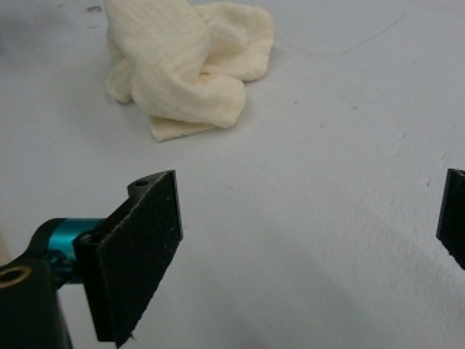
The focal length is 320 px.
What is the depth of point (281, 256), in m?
0.158
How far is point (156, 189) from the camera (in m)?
0.087
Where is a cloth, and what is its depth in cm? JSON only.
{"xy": [189, 50], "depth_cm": 20.6}
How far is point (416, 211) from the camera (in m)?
0.173
